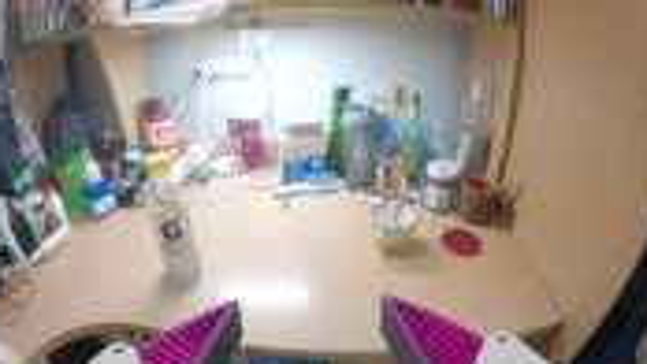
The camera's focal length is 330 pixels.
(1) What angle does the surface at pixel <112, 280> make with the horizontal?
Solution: Around 0°
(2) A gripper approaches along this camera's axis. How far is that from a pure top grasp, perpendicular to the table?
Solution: Around 63°
